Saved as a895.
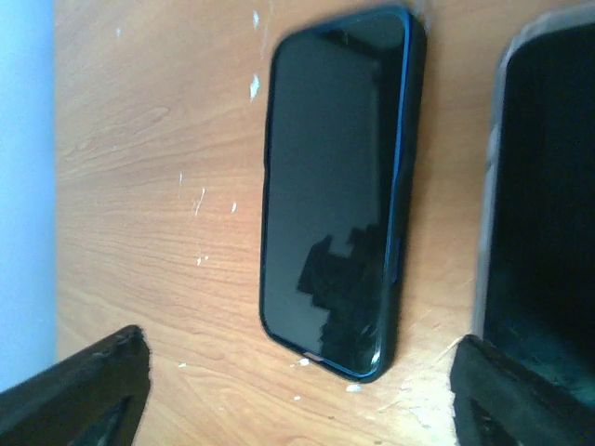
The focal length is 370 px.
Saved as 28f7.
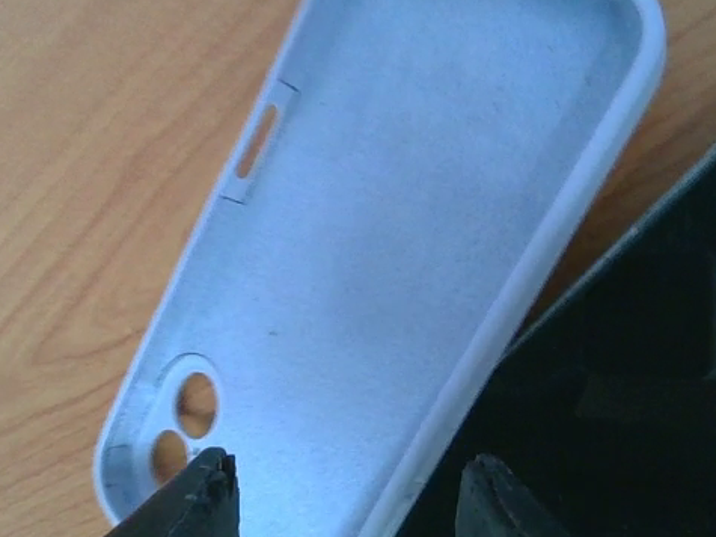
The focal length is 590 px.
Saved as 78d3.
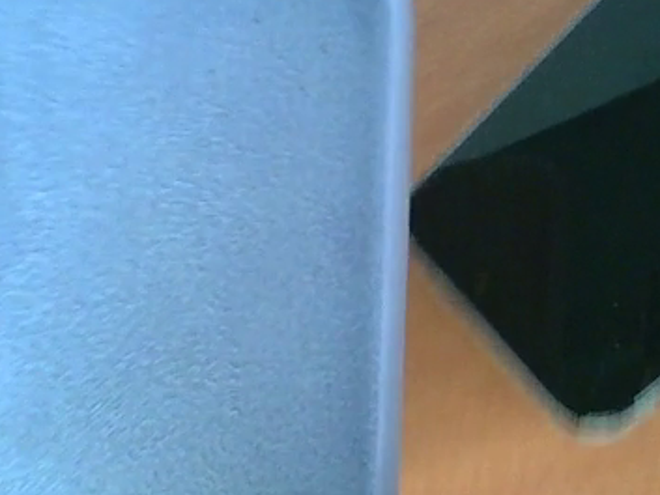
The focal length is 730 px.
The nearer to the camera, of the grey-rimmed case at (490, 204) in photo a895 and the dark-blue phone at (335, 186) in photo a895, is the grey-rimmed case.
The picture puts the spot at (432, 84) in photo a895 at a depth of 13.7cm.
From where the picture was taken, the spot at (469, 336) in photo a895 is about 9.1cm away.
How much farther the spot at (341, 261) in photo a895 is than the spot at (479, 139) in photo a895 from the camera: 3.0cm.
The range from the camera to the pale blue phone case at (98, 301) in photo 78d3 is 12.1cm.
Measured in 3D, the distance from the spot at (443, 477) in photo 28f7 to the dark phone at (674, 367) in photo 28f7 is 4.7cm.
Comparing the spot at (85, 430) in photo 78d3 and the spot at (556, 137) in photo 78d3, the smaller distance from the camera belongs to the spot at (85, 430) in photo 78d3.
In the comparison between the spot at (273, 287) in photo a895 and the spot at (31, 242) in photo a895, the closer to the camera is the spot at (273, 287) in photo a895.
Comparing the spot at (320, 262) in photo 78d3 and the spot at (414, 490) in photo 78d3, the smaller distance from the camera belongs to the spot at (320, 262) in photo 78d3.
